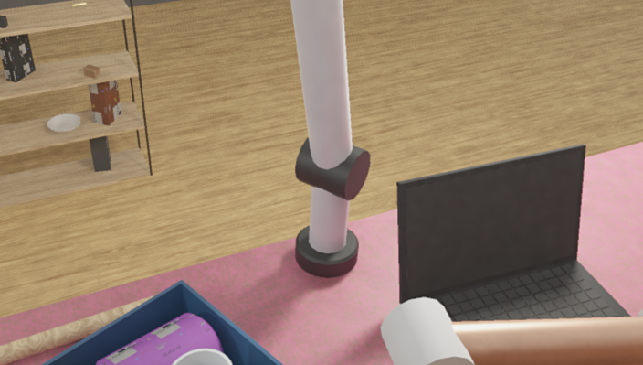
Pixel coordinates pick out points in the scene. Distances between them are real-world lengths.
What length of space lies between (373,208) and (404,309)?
2.042 meters

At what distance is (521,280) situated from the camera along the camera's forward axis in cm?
107.6

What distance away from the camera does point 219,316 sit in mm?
846

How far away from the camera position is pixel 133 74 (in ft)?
8.157

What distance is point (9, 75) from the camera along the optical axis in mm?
2390

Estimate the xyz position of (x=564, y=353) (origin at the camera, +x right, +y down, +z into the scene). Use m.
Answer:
(0.215, 0.151, 0.638)

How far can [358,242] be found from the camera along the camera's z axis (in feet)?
3.593

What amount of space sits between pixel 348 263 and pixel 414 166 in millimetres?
1859

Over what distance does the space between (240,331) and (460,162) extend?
221.9cm

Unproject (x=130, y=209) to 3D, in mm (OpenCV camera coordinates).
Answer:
(-696, 100, 2583)

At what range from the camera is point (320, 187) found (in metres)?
0.993

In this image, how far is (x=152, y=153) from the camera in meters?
2.874

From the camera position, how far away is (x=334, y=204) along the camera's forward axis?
1.013m

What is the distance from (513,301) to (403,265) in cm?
17.5

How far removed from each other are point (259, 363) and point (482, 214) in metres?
0.398

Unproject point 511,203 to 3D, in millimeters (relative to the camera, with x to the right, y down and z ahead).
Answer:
(273, 30, 1039)

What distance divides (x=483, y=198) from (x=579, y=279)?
0.210 metres

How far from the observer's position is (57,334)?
0.930 m
